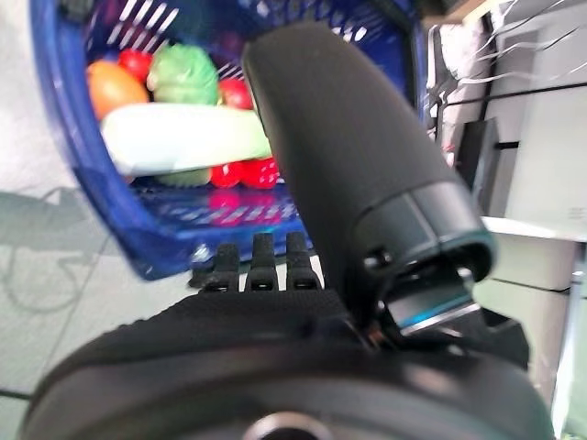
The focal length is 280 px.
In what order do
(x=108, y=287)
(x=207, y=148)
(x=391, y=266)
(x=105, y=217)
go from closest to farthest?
1. (x=391, y=266)
2. (x=105, y=217)
3. (x=207, y=148)
4. (x=108, y=287)

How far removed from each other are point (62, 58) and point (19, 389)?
51.2 cm

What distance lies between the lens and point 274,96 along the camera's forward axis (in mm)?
69

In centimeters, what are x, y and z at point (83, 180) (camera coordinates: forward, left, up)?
(16.2, 12.1, 2.0)

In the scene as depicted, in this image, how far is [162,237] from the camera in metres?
0.19

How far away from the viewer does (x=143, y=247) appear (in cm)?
18.5

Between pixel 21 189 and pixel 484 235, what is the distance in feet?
1.71

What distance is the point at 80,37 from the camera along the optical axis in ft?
0.51

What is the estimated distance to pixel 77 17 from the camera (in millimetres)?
152

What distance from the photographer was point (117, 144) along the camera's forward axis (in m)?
0.26

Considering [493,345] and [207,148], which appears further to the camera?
[207,148]

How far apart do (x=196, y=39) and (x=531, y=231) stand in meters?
1.72

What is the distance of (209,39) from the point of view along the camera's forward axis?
14.79 inches

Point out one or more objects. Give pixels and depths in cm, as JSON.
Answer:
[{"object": "cabbage", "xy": [183, 137], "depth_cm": 31.0}, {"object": "basket", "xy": [164, 247], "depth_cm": 19.5}]

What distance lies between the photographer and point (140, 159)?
0.922 feet

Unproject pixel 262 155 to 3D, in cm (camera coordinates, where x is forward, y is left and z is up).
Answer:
(45.4, 4.5, 9.7)

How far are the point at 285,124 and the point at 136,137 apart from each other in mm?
259
